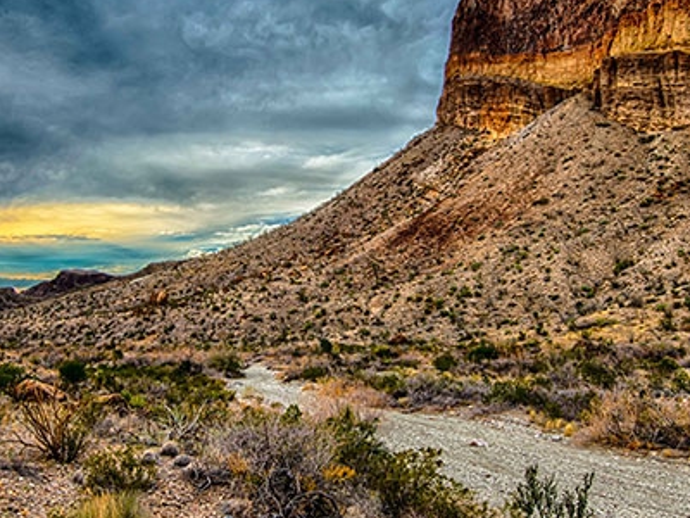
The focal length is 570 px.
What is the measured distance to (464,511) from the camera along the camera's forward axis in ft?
21.6

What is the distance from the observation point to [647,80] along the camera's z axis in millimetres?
42062

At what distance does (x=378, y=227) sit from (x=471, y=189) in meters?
8.44

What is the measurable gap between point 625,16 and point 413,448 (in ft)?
152

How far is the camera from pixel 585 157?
41.0 metres

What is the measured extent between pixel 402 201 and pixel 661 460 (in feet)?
143

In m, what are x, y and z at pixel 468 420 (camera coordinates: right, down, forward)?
(2.60, 3.50, 13.40)

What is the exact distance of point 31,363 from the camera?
71.8ft

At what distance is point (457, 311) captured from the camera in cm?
3228

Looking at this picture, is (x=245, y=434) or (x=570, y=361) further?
(x=570, y=361)

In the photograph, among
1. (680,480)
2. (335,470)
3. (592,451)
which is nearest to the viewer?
(335,470)

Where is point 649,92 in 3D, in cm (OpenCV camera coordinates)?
(2074, -1177, 4188)

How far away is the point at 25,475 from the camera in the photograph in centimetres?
556

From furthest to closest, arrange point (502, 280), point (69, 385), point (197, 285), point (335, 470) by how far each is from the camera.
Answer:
point (197, 285) → point (502, 280) → point (69, 385) → point (335, 470)

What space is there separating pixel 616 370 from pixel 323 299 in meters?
23.7

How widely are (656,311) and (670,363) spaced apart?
10.5 meters

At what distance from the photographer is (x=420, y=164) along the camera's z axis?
5717 centimetres

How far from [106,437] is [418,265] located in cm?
3323

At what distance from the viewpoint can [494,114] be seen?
5556cm

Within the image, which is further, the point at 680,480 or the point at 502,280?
the point at 502,280

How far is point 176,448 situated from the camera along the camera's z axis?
22.8ft

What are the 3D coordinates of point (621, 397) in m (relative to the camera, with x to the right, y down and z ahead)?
(5.17, 2.59, 11.94)

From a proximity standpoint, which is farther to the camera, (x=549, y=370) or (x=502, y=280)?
(x=502, y=280)
